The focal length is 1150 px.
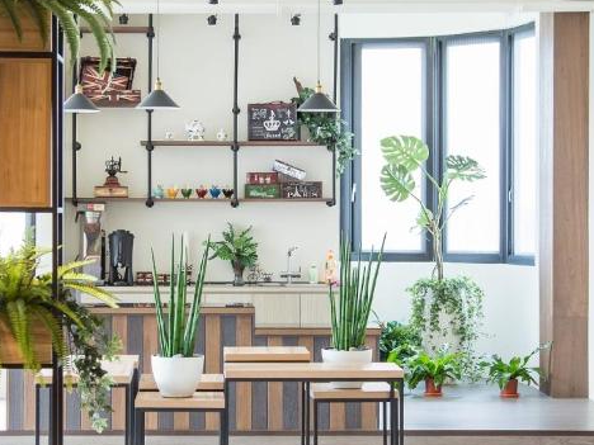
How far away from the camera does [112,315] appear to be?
8.31m

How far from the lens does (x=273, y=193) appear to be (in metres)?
9.90

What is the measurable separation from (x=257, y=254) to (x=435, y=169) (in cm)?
205

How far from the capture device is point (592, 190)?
939cm

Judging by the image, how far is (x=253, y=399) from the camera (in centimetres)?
817

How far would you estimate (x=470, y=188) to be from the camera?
35.4 ft

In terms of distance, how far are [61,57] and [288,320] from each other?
4.66 meters

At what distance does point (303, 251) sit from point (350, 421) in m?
2.29

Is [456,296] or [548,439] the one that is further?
[456,296]

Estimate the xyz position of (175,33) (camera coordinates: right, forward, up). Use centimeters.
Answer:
(-106, 994, 165)

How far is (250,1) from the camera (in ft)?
30.3

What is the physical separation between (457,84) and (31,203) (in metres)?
7.21

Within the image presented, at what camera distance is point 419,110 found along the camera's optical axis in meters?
10.9

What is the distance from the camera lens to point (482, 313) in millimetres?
10620

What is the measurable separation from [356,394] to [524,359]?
142 inches

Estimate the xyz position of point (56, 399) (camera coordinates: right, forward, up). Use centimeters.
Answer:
(-93, 439, -69)

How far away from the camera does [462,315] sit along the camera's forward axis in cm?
1016

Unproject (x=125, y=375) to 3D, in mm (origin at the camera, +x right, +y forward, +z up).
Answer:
(-914, 6059, -816)

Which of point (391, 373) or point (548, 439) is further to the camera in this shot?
point (548, 439)

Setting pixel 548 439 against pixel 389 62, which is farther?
pixel 389 62

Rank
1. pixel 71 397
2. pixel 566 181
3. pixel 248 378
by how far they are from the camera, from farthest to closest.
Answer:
1. pixel 566 181
2. pixel 71 397
3. pixel 248 378

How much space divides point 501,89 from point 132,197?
11.6 feet

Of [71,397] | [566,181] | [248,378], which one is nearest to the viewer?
[248,378]
